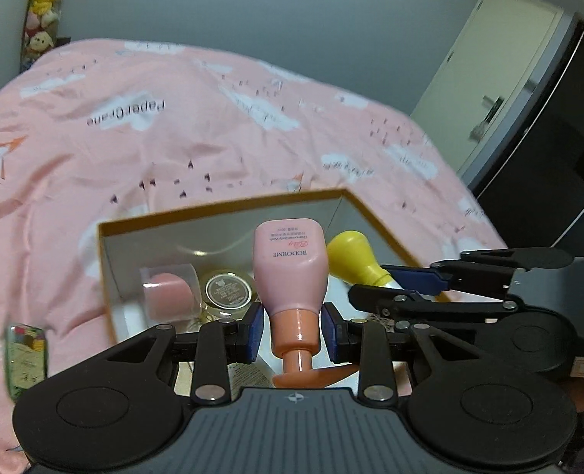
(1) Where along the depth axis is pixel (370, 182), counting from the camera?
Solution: ~66.8 centimetres
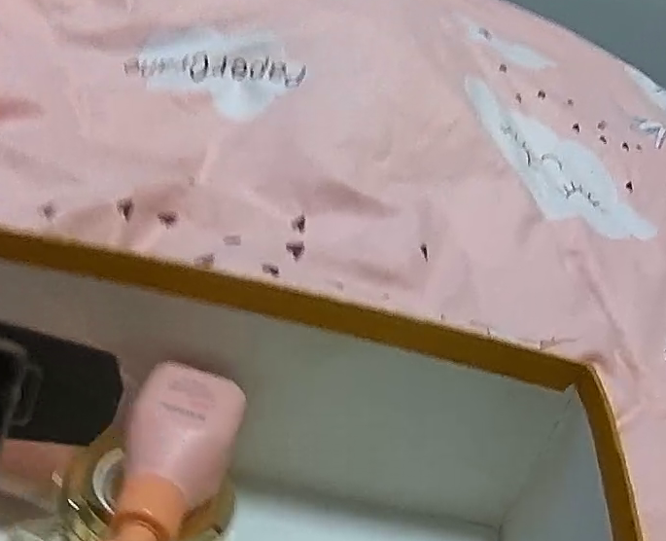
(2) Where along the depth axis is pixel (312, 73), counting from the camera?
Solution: ~62.4 centimetres
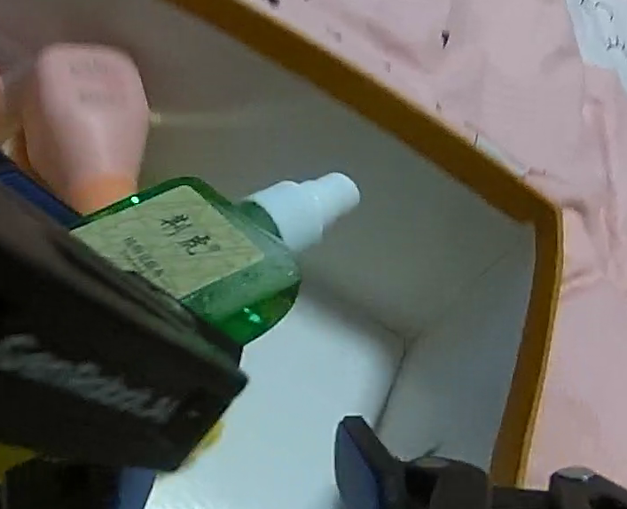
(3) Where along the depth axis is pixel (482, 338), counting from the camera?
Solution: ~23.8 centimetres
